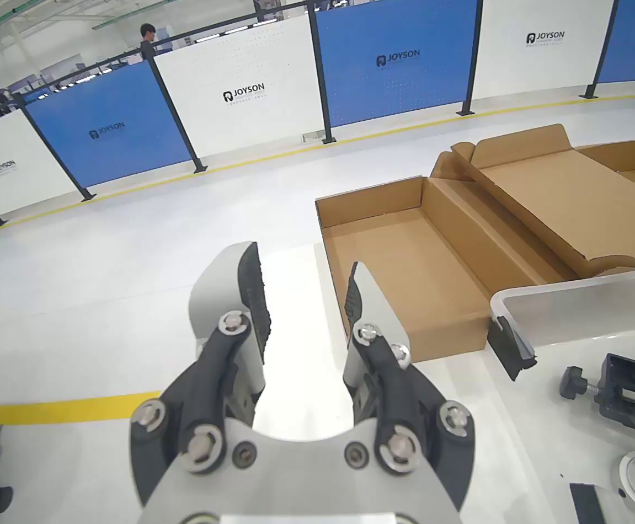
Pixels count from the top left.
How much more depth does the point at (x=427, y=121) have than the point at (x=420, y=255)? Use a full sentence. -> Along the depth axis, the point at (x=427, y=121) lies beyond the point at (x=420, y=255) by 83 in.
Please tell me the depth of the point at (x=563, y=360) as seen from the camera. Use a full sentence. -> The z-distance from the camera to the point at (x=563, y=360) is 11 in.
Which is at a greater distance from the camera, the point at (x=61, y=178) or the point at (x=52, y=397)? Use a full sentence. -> Between the point at (x=61, y=178) and the point at (x=52, y=397), the one lying at greater depth is the point at (x=61, y=178).
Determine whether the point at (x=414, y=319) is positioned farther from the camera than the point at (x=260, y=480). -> yes
